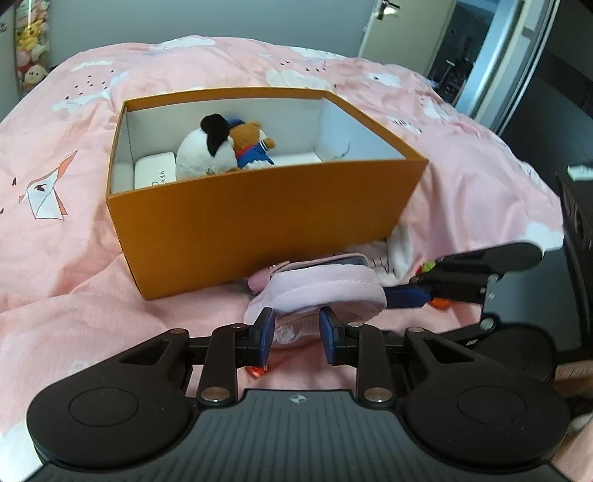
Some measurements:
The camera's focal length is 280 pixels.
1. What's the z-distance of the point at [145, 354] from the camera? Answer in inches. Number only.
2.9
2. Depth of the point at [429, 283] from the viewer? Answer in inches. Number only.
6.8
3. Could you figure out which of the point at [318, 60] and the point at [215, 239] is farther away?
point at [318, 60]
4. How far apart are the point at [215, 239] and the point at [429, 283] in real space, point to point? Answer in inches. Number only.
6.1
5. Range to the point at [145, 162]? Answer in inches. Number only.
11.6
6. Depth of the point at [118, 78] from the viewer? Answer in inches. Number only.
15.7
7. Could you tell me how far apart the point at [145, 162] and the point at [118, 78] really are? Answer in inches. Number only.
12.9
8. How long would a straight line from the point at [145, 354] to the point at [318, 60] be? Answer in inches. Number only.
39.8
